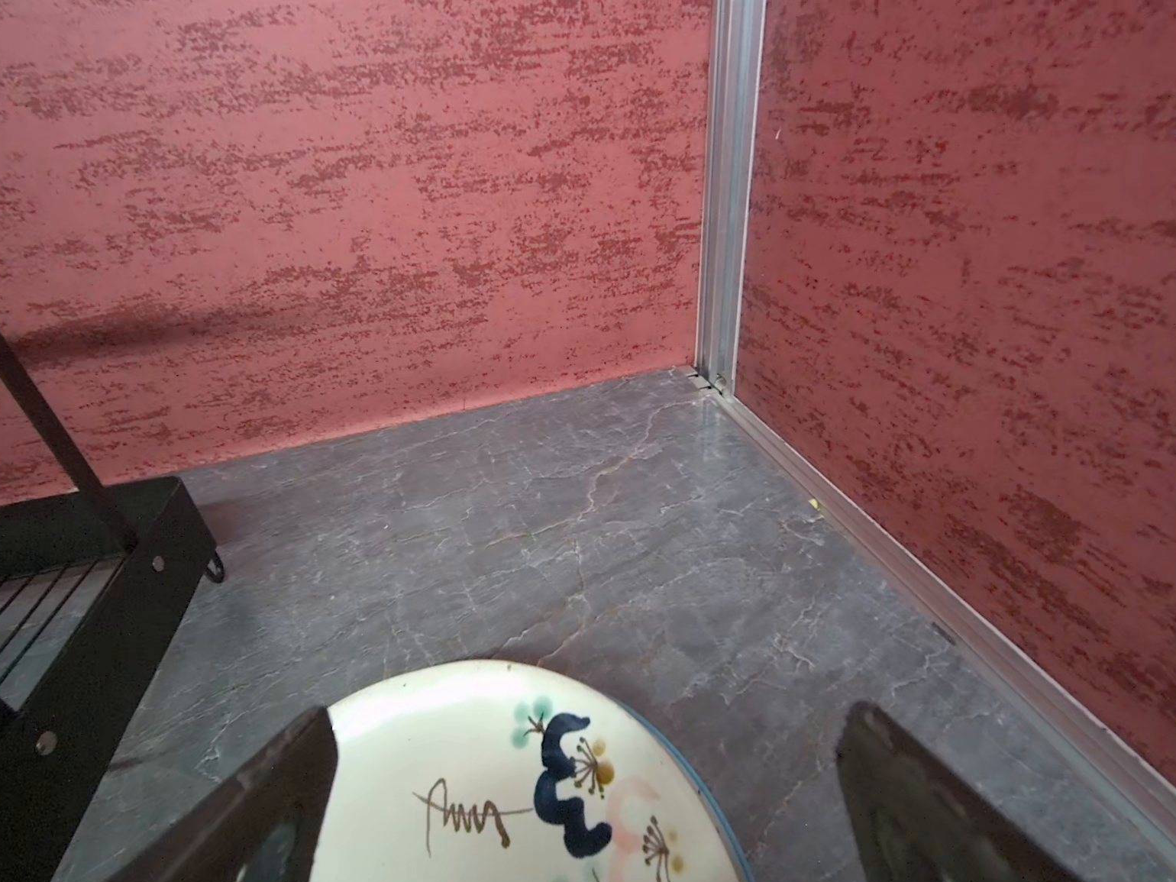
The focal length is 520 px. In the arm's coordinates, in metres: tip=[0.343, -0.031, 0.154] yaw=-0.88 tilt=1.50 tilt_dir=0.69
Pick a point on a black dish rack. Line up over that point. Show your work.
Black dish rack: at (20, 609)
Spot straight below the gripper: below the picture
Error right in the picture ≈ -0.339 m
Error up in the picture ≈ 0.163 m
Picture right, in the arm's axes = (cos(yaw), sin(yaw)) = (cos(-0.88), sin(-0.88)) = (0.637, -0.771)
Picture up, in the arm's axes = (-sin(yaw), cos(yaw)) = (0.771, 0.637)
Move = error right × picture right + error up × picture up = -0.339 × (0.637, -0.771) + 0.163 × (0.771, 0.637) = (-0.090, 0.365) m
Goal = tip + move = (0.343, -0.031) + (-0.090, 0.365) = (0.253, 0.334) m
Distance to move = √((-0.090)² + 0.365²) = 0.376 m
Lined up to begin with (within 0.02 m)? 0.376 ≥ 0.02, so no
